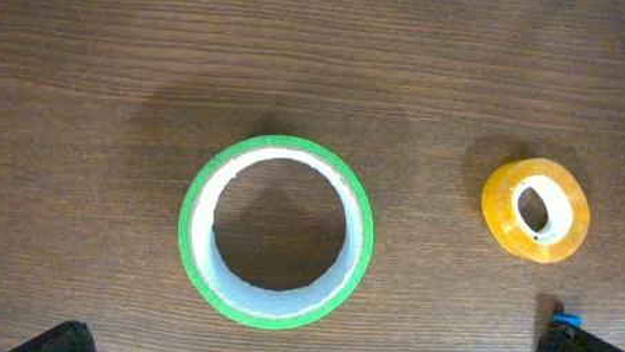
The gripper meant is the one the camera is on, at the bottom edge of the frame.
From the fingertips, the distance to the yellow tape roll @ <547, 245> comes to 0.198 metres.
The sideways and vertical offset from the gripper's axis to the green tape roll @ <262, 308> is 0.027 metres to the left and 0.076 metres down.
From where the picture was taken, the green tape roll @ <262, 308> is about 0.215 metres away.
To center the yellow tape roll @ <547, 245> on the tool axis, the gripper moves 0.126 metres to the right and 0.068 metres down.
